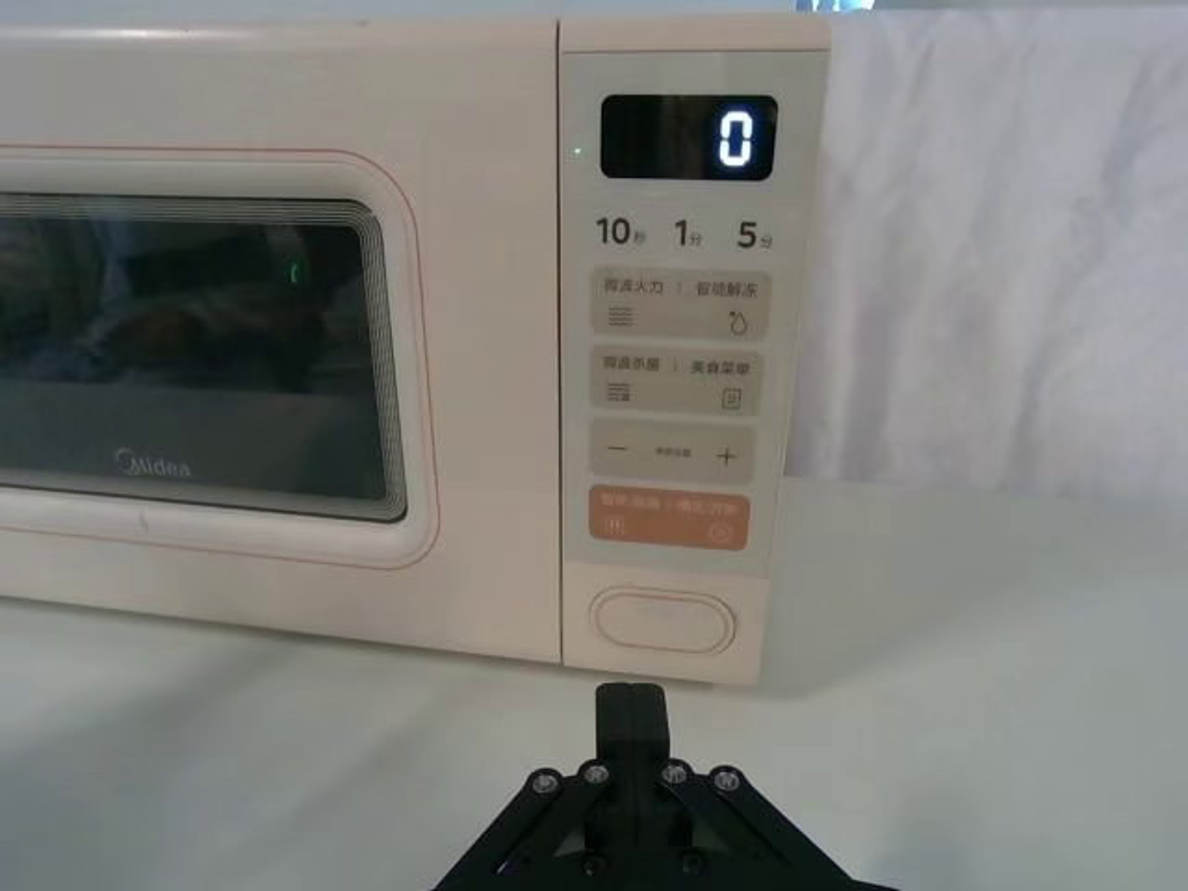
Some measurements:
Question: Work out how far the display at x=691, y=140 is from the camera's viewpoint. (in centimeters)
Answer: 22.0 cm.

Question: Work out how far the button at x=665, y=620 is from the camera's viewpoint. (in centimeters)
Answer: 28.9 cm.

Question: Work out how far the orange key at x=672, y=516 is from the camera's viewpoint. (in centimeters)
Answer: 27.1 cm.

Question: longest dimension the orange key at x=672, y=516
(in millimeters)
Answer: 58 mm.

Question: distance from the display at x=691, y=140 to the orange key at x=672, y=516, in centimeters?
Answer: 12.9 cm.

